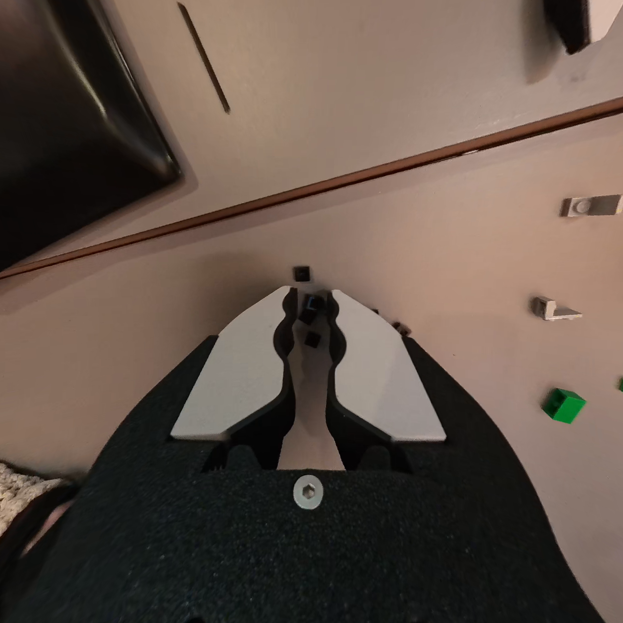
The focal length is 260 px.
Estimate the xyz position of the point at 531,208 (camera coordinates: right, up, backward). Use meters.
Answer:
(0.103, 0.048, -0.122)

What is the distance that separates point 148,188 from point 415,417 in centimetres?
13.9

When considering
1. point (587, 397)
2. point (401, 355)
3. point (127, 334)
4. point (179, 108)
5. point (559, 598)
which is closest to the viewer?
point (559, 598)

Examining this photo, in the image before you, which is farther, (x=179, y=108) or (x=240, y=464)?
(x=179, y=108)

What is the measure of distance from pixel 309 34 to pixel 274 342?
0.381 feet

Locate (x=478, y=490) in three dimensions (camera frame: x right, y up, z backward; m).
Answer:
(0.034, -0.037, -0.054)

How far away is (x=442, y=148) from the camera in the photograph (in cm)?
10.6

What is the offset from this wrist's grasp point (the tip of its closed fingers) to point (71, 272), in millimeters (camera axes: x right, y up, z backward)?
(-155, 16, -26)

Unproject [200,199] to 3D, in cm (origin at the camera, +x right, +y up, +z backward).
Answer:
(-5.3, 5.3, -12.4)

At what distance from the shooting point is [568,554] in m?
0.185

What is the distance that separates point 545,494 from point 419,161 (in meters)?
0.222

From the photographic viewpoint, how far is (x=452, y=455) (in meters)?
0.059

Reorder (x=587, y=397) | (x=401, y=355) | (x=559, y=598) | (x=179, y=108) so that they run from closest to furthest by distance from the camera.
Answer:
(x=559, y=598)
(x=401, y=355)
(x=179, y=108)
(x=587, y=397)

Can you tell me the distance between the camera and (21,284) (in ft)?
0.583

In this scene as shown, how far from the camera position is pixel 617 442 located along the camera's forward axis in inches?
6.02

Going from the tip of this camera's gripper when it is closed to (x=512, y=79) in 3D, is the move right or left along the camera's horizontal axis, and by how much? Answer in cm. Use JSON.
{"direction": "right", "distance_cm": 7.2}

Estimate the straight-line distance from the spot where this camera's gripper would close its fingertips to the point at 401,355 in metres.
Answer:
0.069

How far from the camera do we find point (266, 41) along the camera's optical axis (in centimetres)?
10.1

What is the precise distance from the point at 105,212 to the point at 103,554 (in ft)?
0.442

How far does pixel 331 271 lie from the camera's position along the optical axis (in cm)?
14.5

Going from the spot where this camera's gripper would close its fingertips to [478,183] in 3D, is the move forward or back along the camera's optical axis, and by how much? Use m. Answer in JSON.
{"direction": "back", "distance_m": 0.022}

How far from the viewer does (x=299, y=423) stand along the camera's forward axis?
18.3cm

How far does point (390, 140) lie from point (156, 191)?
10.4 centimetres

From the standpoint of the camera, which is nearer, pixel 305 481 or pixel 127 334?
pixel 305 481

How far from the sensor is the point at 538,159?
0.379 feet

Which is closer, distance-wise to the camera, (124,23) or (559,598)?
(559,598)

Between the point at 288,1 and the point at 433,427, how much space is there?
152 mm
